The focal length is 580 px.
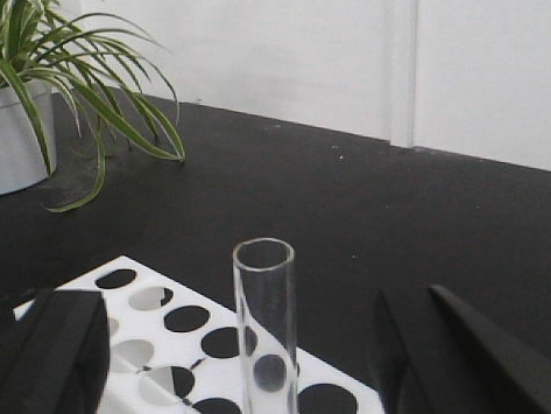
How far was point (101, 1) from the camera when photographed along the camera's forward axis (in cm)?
109.7

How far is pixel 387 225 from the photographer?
567 millimetres

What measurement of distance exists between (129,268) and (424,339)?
0.838 feet

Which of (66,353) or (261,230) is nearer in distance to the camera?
(66,353)

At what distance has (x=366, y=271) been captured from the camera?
1.624 feet

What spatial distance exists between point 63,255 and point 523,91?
517 mm

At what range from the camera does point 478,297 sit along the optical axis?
1.495ft

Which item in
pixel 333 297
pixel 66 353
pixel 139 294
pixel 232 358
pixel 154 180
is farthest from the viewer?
pixel 154 180

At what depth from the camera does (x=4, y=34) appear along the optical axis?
0.610m

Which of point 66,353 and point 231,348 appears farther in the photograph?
point 231,348

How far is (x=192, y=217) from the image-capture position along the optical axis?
1.974ft

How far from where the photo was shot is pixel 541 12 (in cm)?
60.7

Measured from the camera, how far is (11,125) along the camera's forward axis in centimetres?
65.2

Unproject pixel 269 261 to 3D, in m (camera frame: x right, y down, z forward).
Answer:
(-0.002, 0.017, 0.177)

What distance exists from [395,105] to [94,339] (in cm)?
69.3

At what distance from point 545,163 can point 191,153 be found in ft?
1.421

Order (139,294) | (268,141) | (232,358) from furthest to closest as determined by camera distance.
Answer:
(268,141), (139,294), (232,358)

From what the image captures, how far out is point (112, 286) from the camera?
322 millimetres

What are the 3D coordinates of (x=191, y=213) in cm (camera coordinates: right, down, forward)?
(-8.9, 0.8, 60.7)

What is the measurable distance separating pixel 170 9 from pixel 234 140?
1.041ft

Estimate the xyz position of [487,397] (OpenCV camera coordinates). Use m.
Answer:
(0.032, 0.028, 0.091)

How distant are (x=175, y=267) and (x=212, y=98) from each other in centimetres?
53.7
